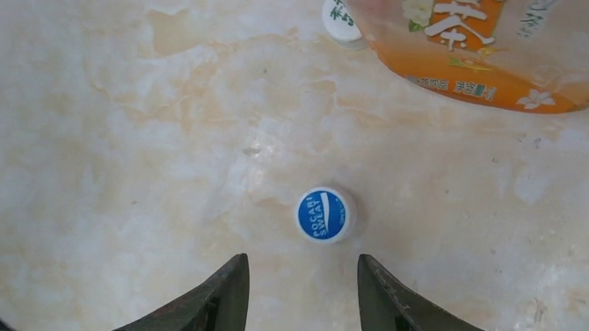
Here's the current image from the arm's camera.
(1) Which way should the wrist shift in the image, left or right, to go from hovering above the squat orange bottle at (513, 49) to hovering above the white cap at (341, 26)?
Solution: Left.
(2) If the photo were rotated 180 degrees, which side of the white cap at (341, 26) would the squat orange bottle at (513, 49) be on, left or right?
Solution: Left.
